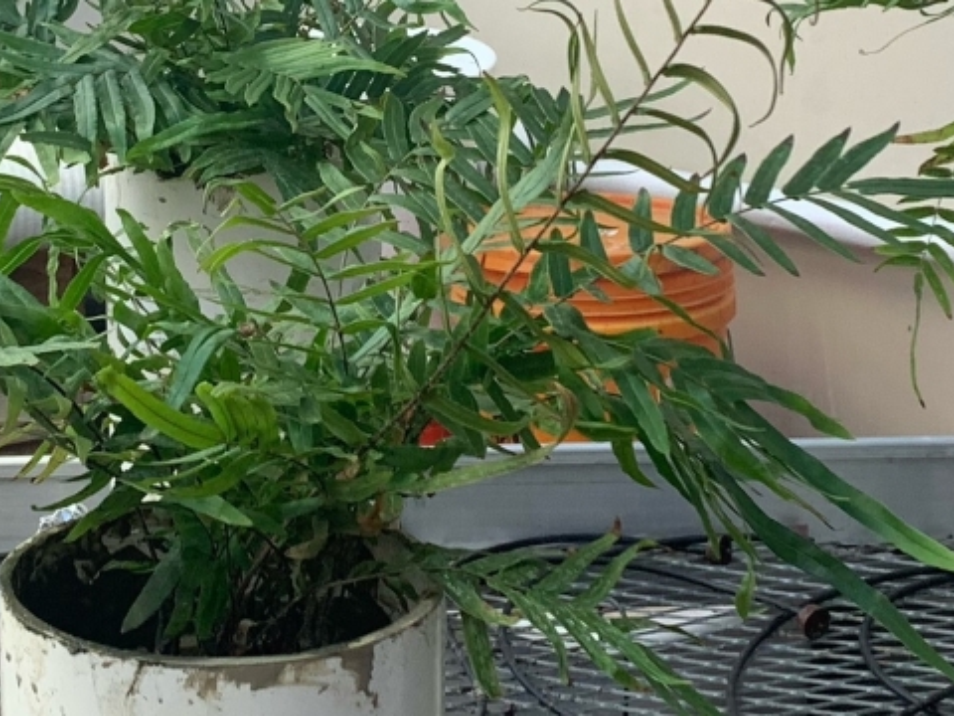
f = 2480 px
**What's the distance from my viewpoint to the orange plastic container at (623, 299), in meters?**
2.65 m

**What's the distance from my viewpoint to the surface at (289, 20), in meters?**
1.74 m

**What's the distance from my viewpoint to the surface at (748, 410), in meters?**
1.26 m

